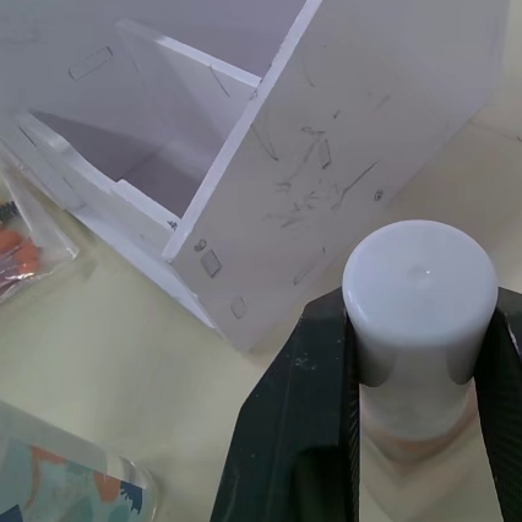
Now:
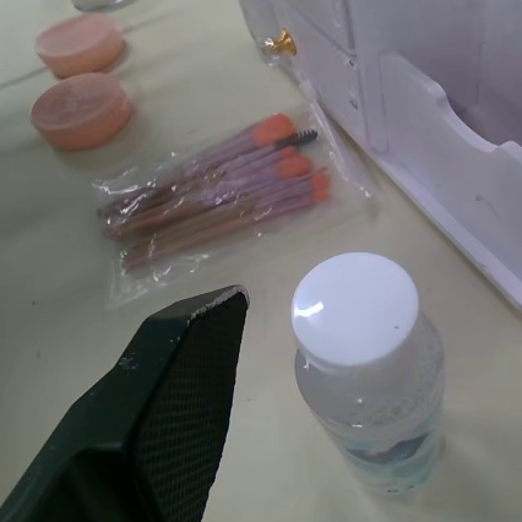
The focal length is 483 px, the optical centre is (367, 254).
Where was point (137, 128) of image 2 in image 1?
out of view
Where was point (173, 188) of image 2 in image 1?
out of view
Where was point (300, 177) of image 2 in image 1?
[6, 252]
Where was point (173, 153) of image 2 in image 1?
out of view
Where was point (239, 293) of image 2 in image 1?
on the gripper
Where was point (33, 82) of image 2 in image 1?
out of view
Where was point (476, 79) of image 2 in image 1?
[159, 115]
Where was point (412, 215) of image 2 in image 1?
[124, 262]
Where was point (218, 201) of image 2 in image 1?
out of view
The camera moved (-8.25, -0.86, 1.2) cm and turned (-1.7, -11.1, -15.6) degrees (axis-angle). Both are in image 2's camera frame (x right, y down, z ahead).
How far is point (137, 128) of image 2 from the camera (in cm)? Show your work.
Match in image 1: out of view, so can't triangulate
Depth by eye ≈ 28.1 cm
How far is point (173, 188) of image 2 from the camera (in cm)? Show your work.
Match in image 1: out of view, so can't triangulate
Depth by eye ≈ 24.2 cm
